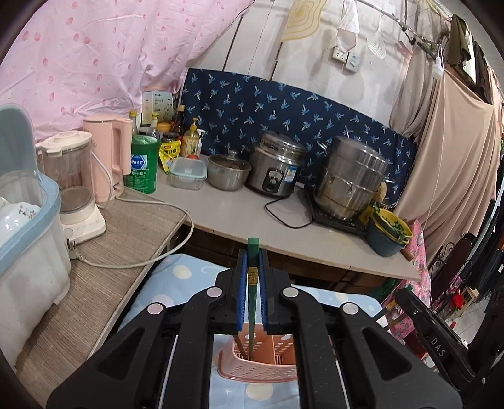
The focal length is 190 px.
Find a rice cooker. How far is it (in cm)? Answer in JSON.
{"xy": [277, 159], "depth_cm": 77.0}
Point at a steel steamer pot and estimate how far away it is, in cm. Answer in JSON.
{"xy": [352, 175], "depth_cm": 67.6}
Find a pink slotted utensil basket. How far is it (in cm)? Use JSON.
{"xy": [268, 348], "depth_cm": 23.8}
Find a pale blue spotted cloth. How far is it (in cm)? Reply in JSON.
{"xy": [181, 276], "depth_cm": 42.5}
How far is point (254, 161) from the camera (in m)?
0.82
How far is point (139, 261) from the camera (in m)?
0.34
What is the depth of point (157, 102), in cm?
77.6
